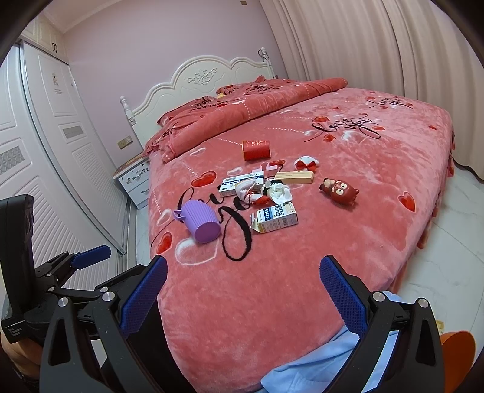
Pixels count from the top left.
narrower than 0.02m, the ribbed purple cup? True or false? false
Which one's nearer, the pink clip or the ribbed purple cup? ribbed purple cup
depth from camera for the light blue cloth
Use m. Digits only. 0.150
